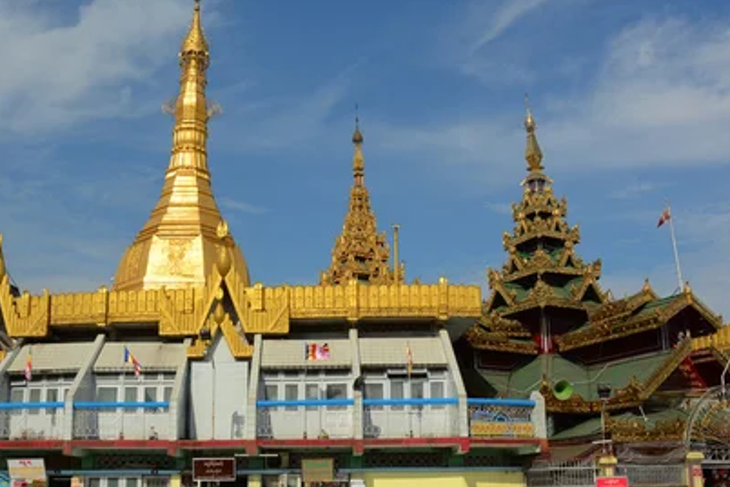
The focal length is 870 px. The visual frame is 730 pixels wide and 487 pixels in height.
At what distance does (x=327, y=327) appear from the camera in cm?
2691

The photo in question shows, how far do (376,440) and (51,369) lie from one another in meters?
10.2

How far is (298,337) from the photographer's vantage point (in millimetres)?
26529

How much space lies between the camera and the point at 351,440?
23.0m

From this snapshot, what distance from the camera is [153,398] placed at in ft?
84.3

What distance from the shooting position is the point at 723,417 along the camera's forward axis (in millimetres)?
26234

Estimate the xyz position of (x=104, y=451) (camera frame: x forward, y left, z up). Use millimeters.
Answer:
(23786, 7218, -5762)

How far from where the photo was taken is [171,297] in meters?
26.4

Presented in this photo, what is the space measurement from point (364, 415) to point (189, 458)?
16.4ft

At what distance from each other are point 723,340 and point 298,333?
15901 millimetres

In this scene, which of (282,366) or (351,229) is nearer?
(282,366)

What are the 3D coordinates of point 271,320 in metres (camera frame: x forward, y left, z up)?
(25.96, 2.80, -2.31)

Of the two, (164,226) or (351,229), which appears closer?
(164,226)

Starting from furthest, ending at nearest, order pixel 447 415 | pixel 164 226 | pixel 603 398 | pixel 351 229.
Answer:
pixel 351 229 → pixel 164 226 → pixel 603 398 → pixel 447 415

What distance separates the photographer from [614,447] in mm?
27043

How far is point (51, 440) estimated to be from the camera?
2338cm

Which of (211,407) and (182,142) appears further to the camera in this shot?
(182,142)

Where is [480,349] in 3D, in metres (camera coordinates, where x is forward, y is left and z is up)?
(32.73, -4.30, -3.98)

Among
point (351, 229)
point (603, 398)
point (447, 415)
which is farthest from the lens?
point (351, 229)

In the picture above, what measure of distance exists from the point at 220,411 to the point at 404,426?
17.6ft

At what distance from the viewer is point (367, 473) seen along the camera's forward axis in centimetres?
2358

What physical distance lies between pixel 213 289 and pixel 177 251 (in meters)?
9.35

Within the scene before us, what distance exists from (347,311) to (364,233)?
1187 inches
